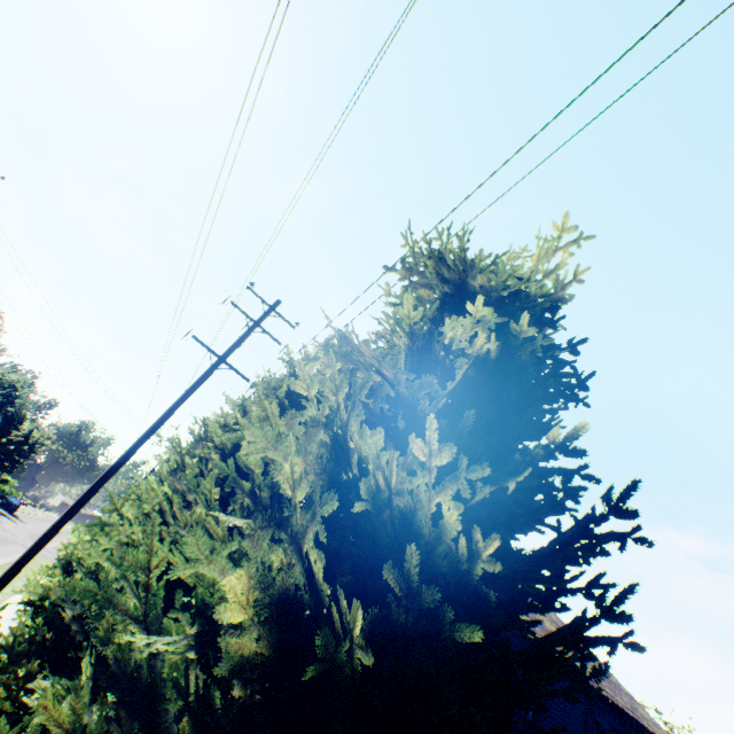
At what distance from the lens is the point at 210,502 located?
281cm

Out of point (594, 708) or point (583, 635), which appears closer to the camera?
point (583, 635)

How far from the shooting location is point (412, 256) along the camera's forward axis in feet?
14.8

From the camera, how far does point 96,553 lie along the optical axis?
5668mm

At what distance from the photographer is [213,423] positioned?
805 centimetres

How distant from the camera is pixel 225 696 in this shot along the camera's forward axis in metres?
1.89

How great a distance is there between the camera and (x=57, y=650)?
6340 millimetres

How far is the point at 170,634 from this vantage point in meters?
2.74

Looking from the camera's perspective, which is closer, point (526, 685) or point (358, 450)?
point (358, 450)

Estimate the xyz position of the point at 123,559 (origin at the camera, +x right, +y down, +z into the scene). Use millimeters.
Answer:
(-1392, 1097, 2096)

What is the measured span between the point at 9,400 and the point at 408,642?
6559 centimetres

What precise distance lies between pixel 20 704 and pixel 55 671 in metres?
1.00

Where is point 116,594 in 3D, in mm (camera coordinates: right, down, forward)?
(-1378, 1252, 2018)

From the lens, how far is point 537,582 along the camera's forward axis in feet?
6.88

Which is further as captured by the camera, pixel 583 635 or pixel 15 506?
pixel 15 506

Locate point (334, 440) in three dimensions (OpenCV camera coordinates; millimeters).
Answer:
(-198, 449, 2229)

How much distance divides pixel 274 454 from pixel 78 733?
1475mm

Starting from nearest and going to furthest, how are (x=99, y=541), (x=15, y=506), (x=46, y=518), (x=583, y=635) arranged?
(x=583, y=635) < (x=99, y=541) < (x=15, y=506) < (x=46, y=518)

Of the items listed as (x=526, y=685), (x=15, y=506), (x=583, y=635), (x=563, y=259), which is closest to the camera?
(x=583, y=635)

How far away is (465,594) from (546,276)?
3475 mm

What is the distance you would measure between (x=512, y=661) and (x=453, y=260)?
3.39m

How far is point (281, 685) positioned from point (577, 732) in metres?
20.5

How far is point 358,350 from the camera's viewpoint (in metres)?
3.26
